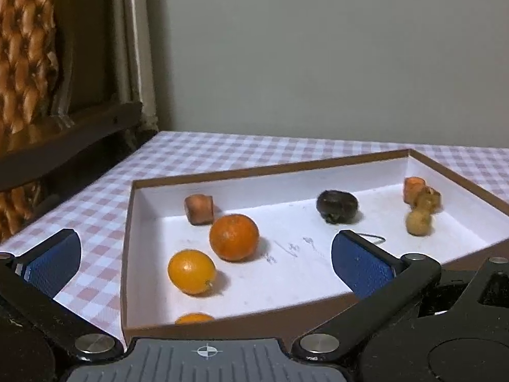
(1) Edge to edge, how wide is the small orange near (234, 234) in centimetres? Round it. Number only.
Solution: 4
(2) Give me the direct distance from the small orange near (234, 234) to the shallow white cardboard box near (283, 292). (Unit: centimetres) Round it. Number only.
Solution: 6
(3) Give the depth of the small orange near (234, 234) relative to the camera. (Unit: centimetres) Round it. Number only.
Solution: 31
